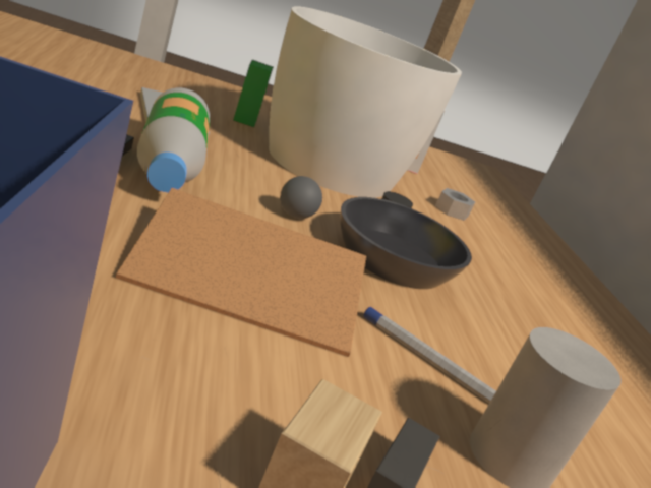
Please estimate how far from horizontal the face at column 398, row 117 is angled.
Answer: 85 degrees
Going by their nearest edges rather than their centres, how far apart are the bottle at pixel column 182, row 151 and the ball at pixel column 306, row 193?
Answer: 74 mm
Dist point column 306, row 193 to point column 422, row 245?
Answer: 133 mm
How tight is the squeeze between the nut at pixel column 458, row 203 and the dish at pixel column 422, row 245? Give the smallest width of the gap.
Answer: 123 mm
